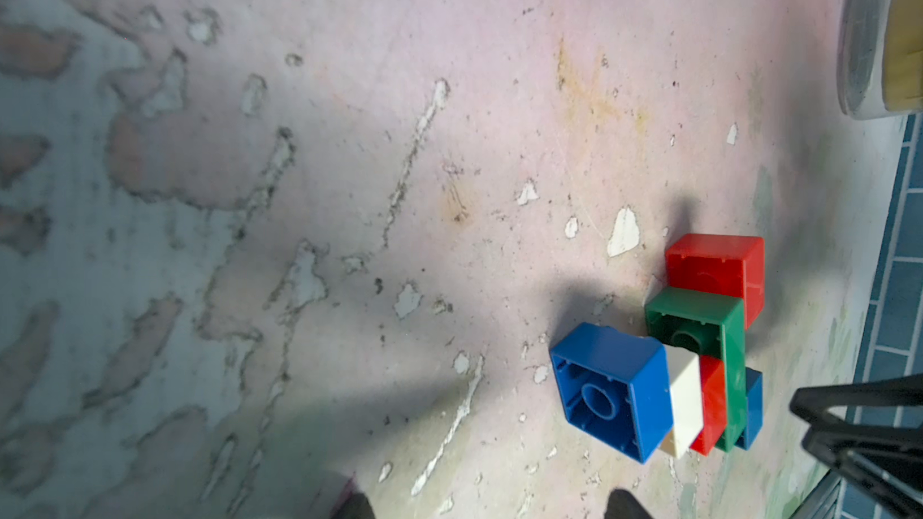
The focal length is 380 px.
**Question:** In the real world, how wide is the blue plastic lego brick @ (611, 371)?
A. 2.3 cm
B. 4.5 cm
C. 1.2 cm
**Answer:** B

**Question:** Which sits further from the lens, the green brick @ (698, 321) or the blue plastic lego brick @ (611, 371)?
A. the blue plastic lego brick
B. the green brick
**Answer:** B

